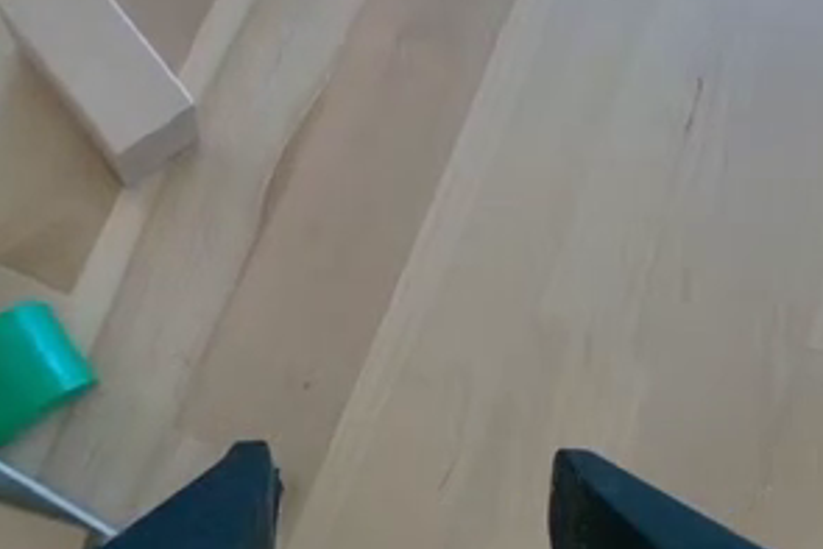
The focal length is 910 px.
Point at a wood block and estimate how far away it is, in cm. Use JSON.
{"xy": [76, 32], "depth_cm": 27.4}
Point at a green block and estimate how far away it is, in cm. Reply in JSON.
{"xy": [12, 369], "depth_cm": 26.5}
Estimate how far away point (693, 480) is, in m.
0.300
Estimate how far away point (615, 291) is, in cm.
31.0
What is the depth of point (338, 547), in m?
0.283
